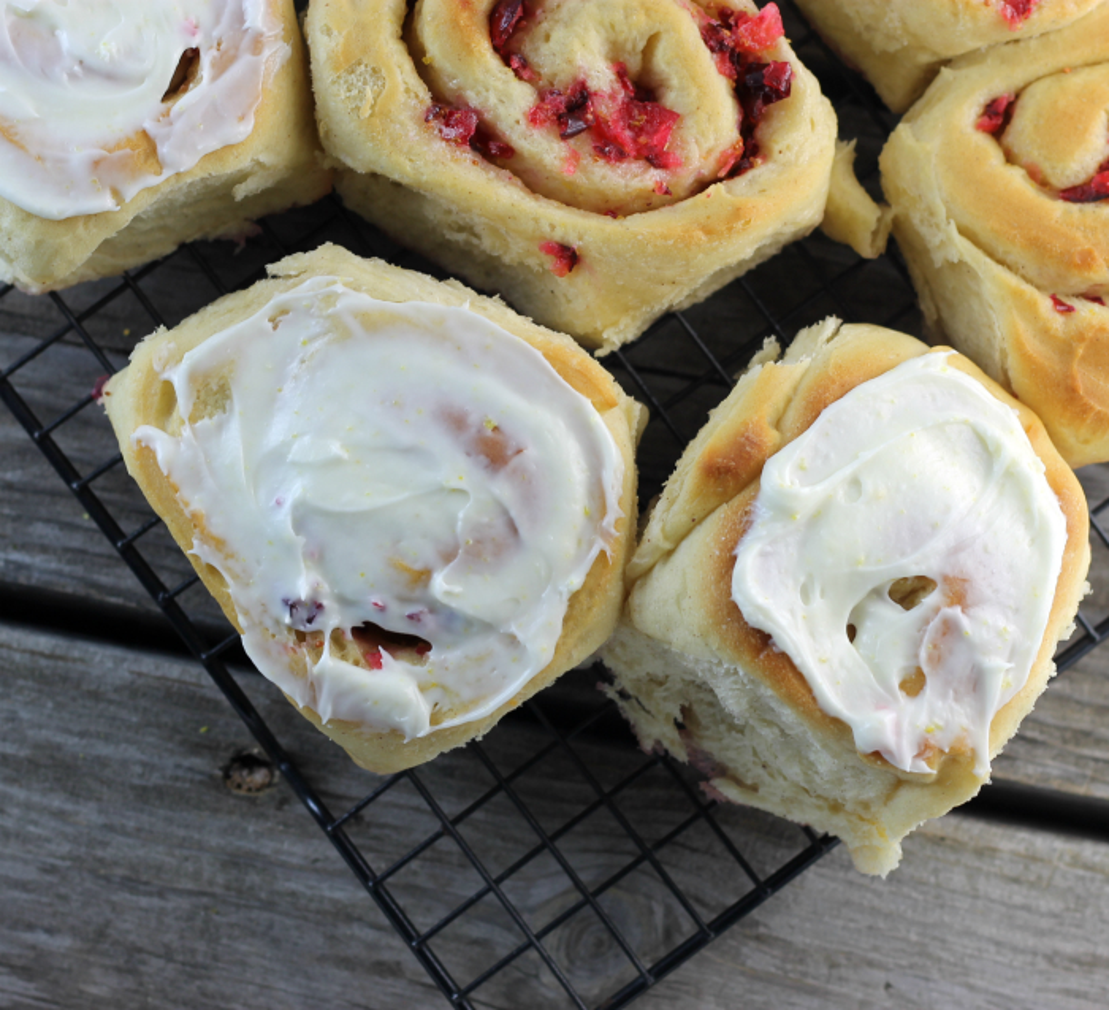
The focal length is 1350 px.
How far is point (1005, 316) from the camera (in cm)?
24.4
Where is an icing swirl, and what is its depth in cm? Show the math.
Location: (390, 501)
Edge pixels: (219, 335), (552, 654)
Span in pixels = √((552 - 219)² + (654 - 335)²) = 461 px
Real span ≈ 7.8 cm
Depth = focal length · real span / span in pixels = 1350 · 7.8 / 461 = 22.8 cm
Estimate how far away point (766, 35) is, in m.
0.242
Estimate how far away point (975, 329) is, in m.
0.254
